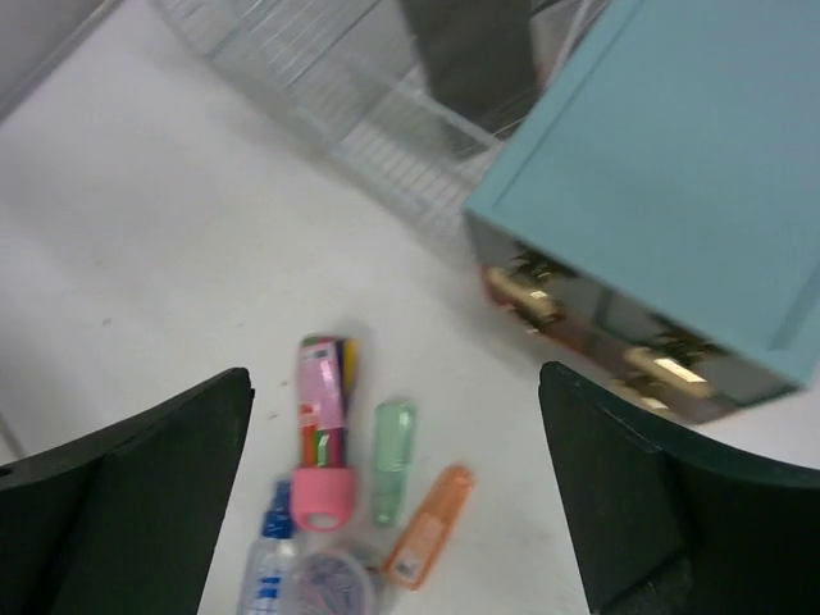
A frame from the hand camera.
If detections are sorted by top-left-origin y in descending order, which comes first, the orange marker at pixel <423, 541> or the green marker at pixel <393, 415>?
the orange marker

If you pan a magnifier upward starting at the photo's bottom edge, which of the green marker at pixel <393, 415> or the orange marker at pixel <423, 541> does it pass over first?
the orange marker

